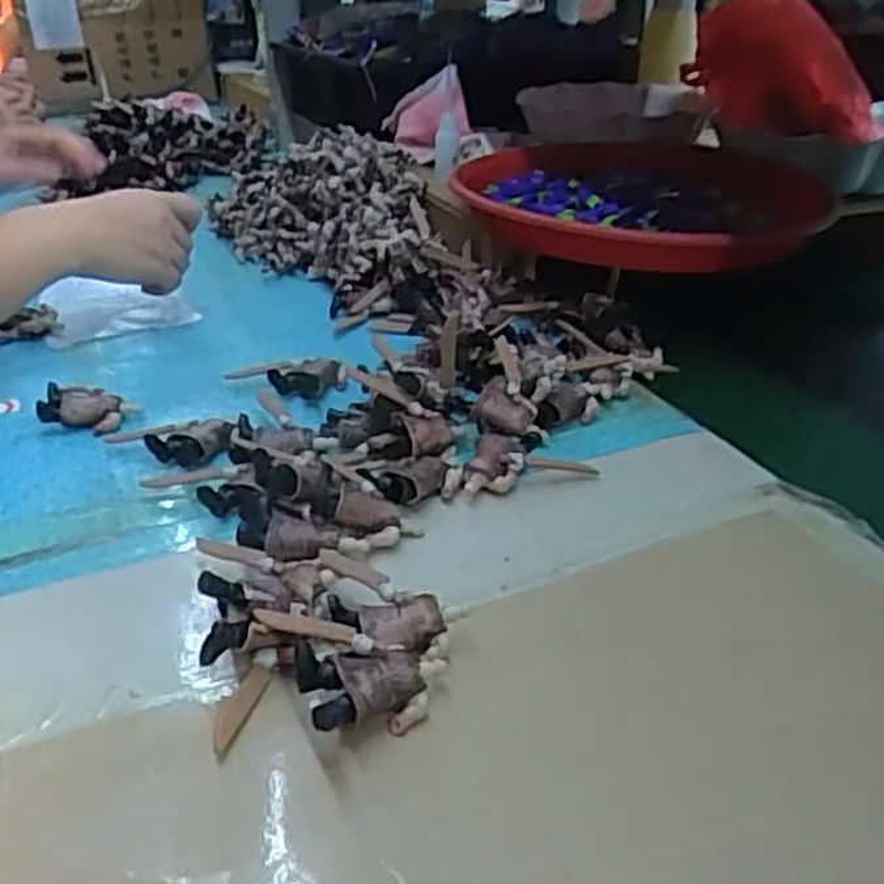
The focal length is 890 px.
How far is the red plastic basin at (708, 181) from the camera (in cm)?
69.5
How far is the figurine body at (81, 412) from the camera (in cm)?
57.0
